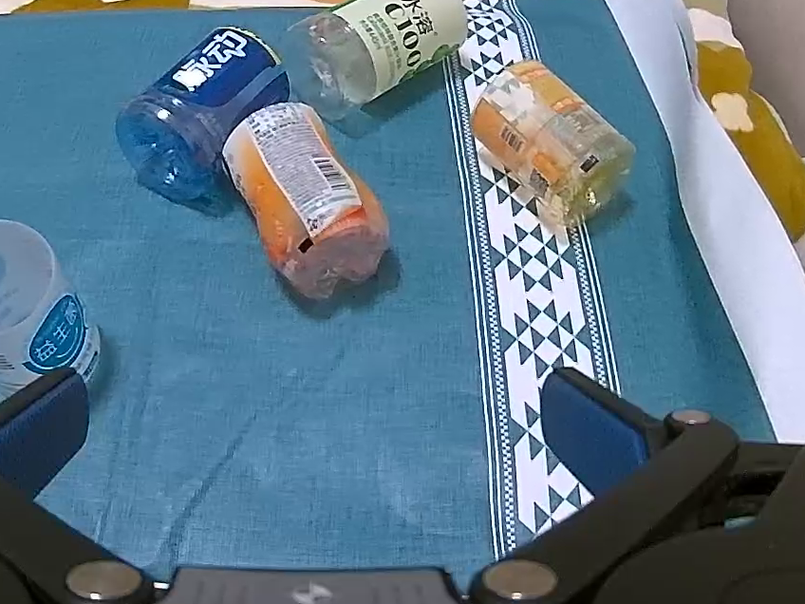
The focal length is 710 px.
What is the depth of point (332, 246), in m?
0.316
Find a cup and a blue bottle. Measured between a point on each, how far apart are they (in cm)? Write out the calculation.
Cup: pixel (1, 289), depth ~ 28.9 cm
Blue bottle: pixel (175, 126), depth ~ 34.8 cm
Offset across the image ~ 10.2 cm
Depth offset = 34.8 - 28.9 = 5.9 cm
Distance = sqrt(offset across the image**2 + depth offset**2) = sqrt(10.2**2 + 5.9**2) = 11.8 cm
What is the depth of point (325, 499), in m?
0.287
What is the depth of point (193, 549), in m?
0.272
